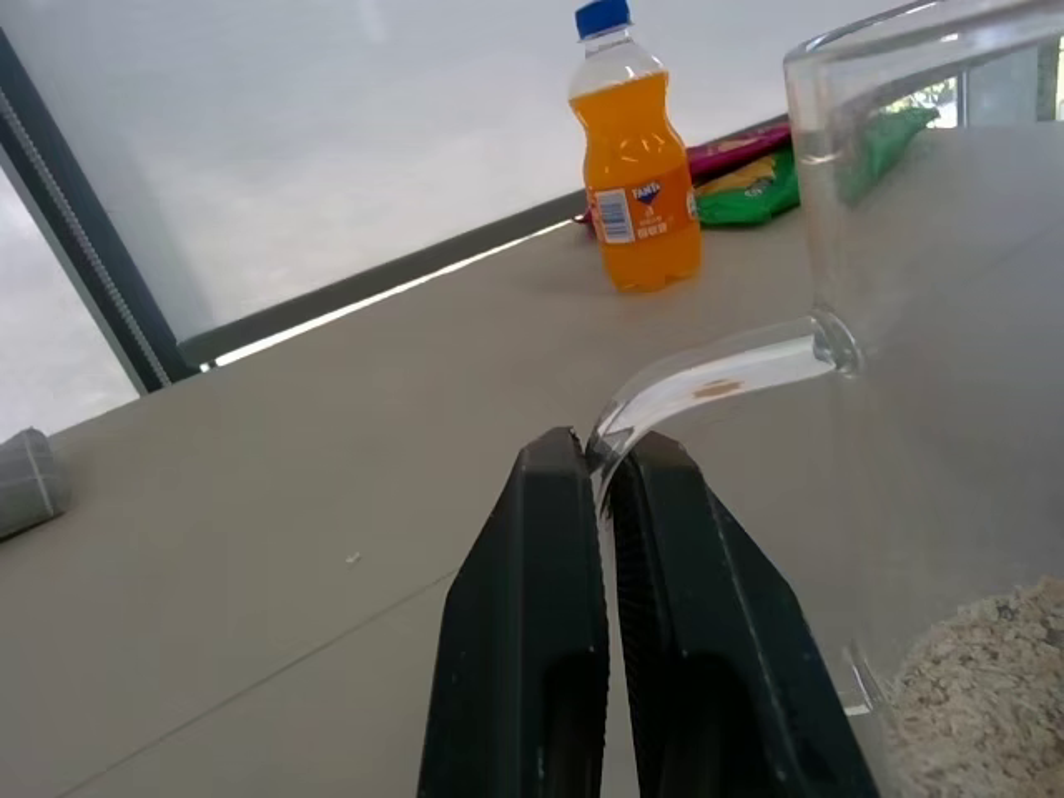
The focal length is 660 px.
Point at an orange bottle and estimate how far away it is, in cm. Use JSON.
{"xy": [637, 178], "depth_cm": 36.7}
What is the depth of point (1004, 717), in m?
0.11
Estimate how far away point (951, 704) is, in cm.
11.5
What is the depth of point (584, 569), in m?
0.06
